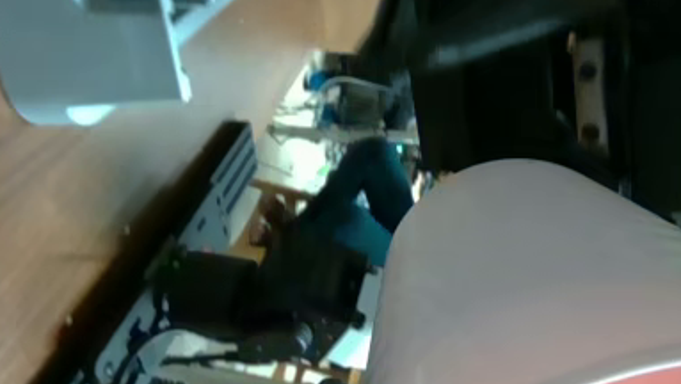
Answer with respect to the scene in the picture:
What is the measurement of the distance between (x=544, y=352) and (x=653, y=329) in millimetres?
11

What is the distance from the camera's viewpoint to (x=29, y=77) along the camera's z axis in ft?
0.974

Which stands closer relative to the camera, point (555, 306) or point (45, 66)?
point (555, 306)

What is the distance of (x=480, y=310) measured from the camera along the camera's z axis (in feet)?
0.239

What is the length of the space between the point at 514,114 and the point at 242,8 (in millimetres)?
460

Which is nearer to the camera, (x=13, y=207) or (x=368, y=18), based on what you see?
(x=13, y=207)

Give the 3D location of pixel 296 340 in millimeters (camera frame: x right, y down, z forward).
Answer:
(-29, 100, 388)

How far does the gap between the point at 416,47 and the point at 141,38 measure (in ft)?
0.606

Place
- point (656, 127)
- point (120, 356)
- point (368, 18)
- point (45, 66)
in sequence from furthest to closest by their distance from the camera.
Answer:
point (368, 18) > point (120, 356) > point (45, 66) > point (656, 127)

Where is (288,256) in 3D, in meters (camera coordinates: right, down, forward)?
(-0.035, 0.045, 0.403)

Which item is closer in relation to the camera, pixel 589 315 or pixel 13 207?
pixel 589 315

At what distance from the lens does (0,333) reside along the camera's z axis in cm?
32.1

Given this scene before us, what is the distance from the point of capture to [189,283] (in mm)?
422

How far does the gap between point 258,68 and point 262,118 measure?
59 millimetres

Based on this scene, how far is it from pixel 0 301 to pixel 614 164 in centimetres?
31.2

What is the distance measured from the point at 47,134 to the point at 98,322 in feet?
0.436

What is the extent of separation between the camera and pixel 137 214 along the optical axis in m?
0.444

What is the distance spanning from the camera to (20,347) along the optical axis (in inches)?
13.21

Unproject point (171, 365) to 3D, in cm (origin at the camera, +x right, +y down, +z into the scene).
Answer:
(-13.1, 13.5, 45.2)

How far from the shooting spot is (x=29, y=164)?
0.329m

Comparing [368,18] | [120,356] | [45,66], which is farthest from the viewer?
[368,18]

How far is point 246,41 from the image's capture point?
606 mm

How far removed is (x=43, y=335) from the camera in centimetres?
35.4
